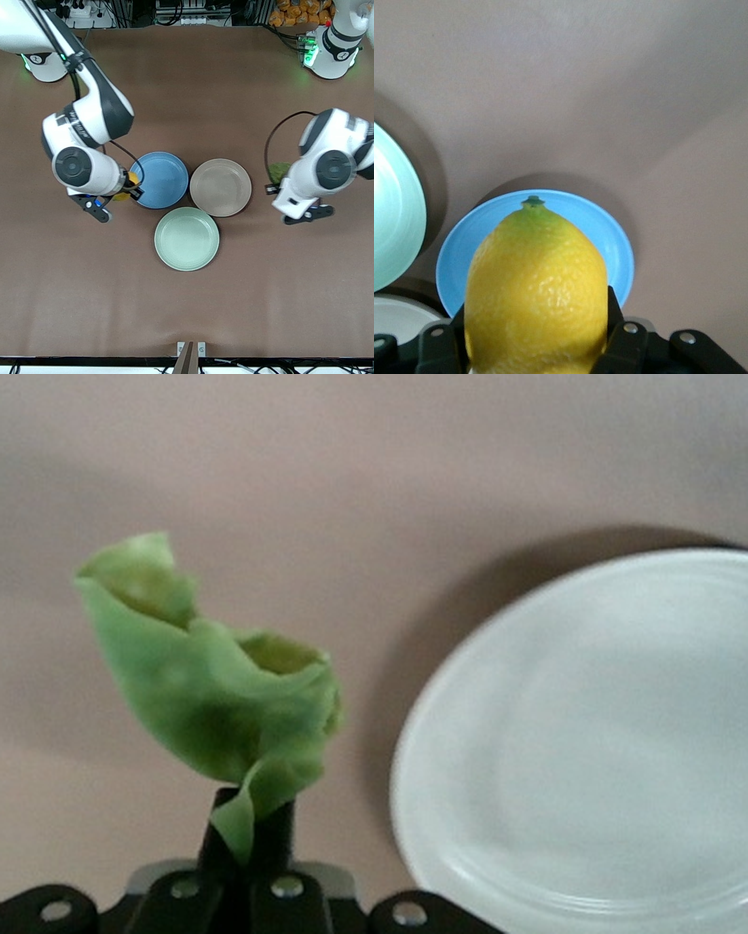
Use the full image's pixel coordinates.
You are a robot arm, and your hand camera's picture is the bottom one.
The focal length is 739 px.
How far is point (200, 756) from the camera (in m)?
0.140
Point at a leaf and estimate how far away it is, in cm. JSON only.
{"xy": [209, 689], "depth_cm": 13.3}
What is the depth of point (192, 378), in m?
0.256
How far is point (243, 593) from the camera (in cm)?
28.6
